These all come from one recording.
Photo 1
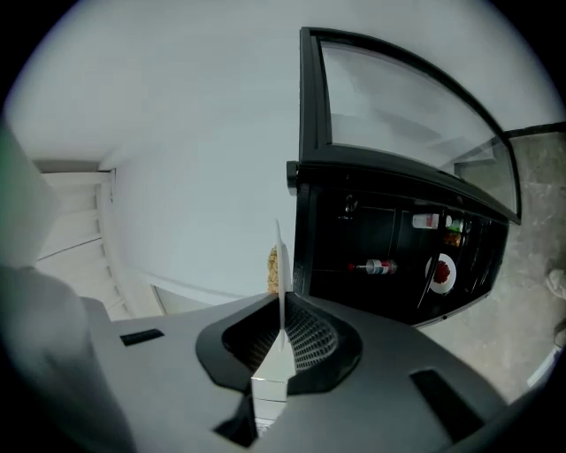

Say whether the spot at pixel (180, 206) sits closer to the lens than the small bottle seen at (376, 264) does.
no
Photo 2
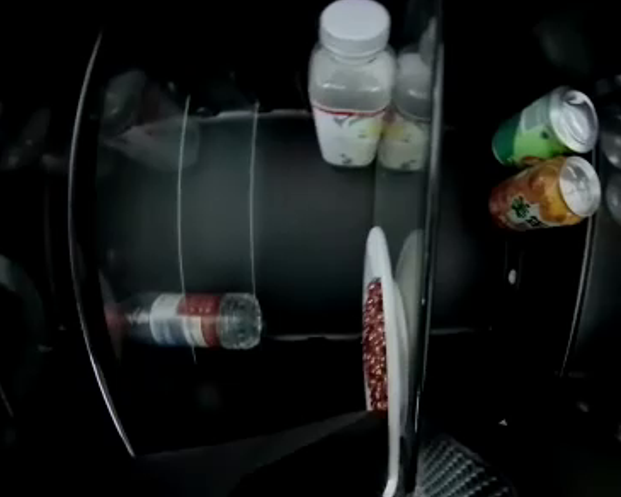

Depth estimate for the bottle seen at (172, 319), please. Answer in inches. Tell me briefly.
Close to 11.4 inches.
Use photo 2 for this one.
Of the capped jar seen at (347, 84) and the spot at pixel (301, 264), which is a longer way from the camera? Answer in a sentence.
That would be the spot at pixel (301, 264).
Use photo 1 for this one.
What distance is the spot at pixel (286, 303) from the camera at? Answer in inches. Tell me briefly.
Estimated at 3.8 inches.
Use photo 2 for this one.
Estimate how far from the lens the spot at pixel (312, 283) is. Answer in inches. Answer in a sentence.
The camera is 12.2 inches from the spot at pixel (312, 283).
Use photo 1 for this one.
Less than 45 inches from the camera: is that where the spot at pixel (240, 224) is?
yes
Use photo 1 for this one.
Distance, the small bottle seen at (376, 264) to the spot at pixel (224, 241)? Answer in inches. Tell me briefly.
~26.8 inches
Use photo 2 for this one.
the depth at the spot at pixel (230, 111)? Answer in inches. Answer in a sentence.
It's 12.4 inches away.
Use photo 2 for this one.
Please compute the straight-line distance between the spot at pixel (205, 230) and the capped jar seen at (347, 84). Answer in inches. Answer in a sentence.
It comes to 9.5 inches.
